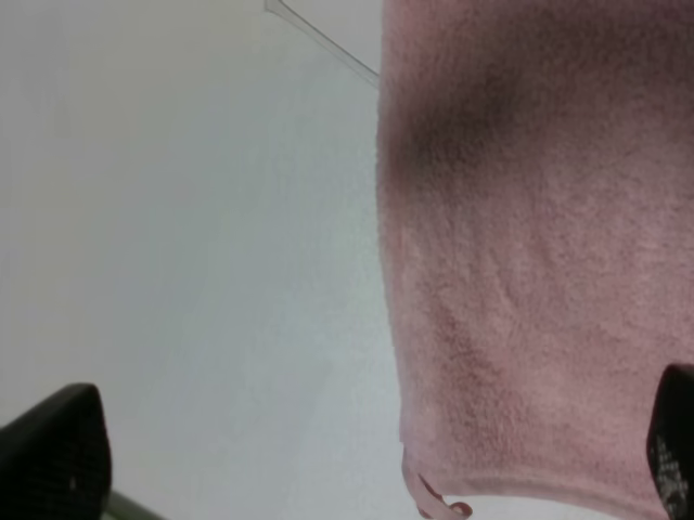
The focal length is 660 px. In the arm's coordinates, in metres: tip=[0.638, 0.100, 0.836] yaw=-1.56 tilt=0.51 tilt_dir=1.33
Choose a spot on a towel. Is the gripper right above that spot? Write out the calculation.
Towel: at (536, 127)
Spot straight below the gripper: (487, 305)
Gap right in the image ~ 0.011 m
Gap up in the image ~ 0.049 m
Image right, in the arm's axes = (cos(yaw), sin(yaw)) = (cos(-1.56), sin(-1.56)) = (0.011, -1.000)
Image up, in the arm's axes = (-sin(yaw), cos(yaw)) = (1.000, 0.011)
Move = gap right * image right + gap up * image up = 0.011 * (0.011, -1.000) + 0.049 * (1.000, 0.011) = (0.049, -0.010) m
Goal = tip + move = (0.638, 0.100) + (0.049, -0.010) = (0.687, 0.090) m
Distance to move = sqrt(0.049**2 + (-0.010)**2) = 0.050 m
Lined up (within 0.02 m)? 0.050 >= 0.02, so no
